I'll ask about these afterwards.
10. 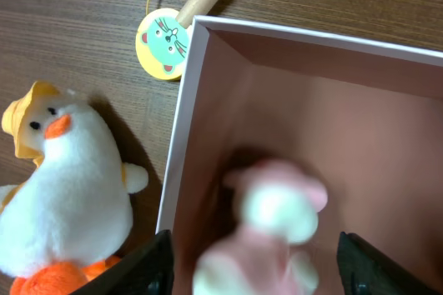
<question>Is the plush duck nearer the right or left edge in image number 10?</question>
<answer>left</answer>
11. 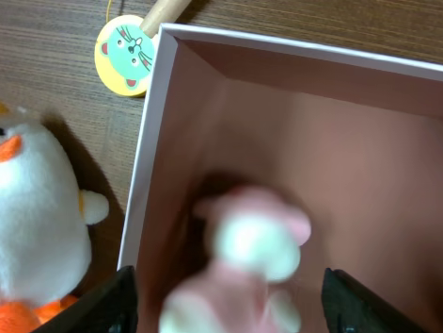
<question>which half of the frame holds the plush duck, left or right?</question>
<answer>left</answer>
